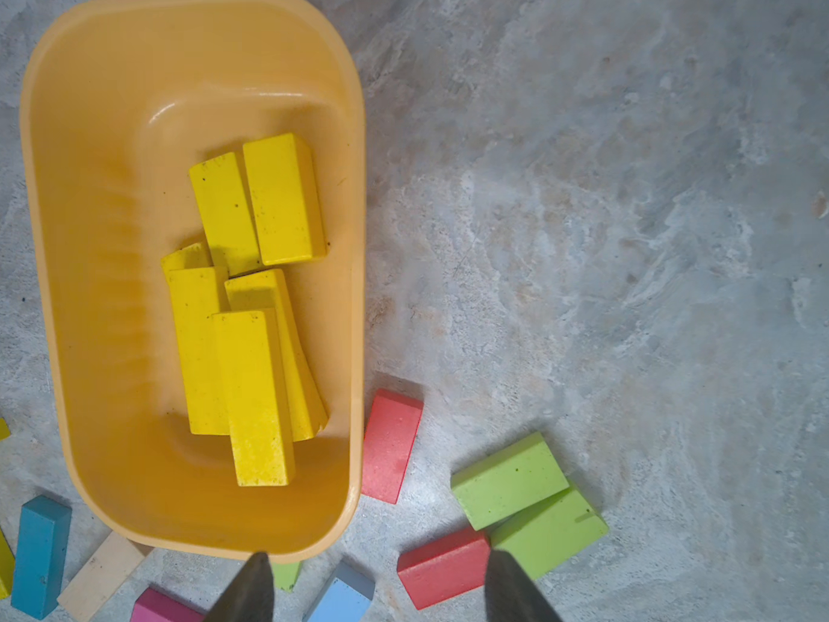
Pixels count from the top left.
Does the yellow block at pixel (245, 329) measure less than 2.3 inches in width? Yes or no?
Yes.

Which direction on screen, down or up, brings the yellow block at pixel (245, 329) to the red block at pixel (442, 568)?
Down.

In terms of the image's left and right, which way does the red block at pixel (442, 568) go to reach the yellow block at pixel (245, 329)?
Left.

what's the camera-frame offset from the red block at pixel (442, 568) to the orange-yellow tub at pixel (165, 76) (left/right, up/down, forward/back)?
Left 6.0 inches / up 10.4 inches / back 1.3 inches.

